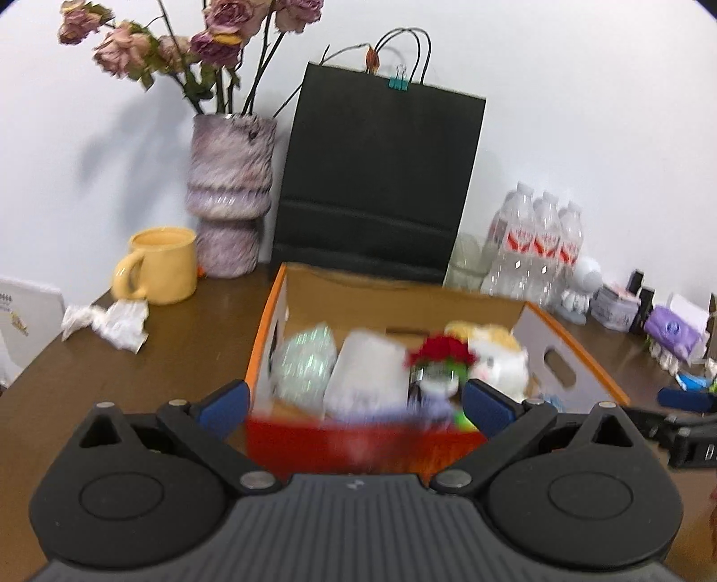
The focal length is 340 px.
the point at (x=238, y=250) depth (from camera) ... 47.6 centimeters
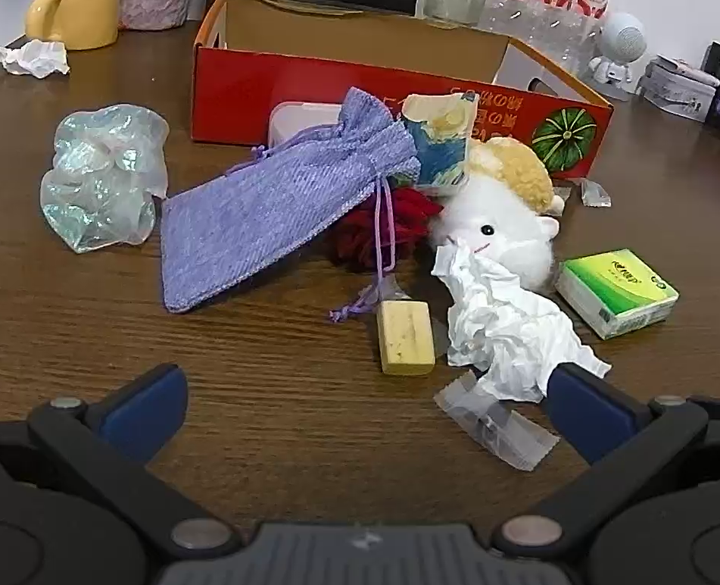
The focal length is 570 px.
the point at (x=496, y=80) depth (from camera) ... 61.4 centimeters
